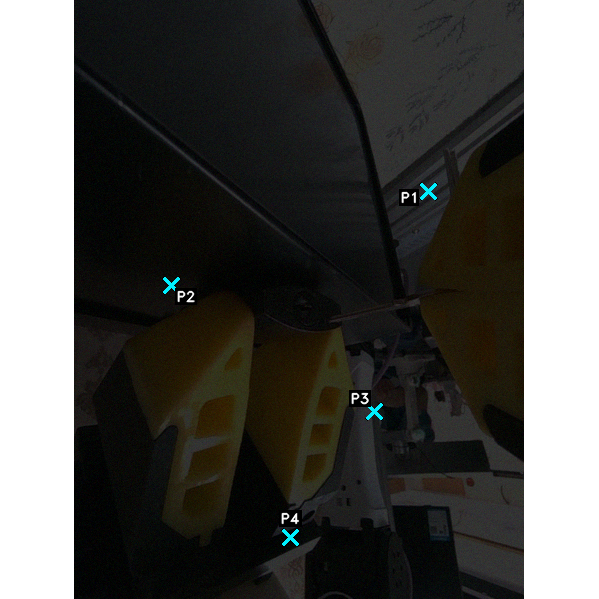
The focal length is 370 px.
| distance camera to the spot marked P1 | 394 mm |
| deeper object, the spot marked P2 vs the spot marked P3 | The spot marked P3 |
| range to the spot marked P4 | 131 mm |
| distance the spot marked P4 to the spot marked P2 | 100 mm |
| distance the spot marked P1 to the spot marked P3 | 273 mm |
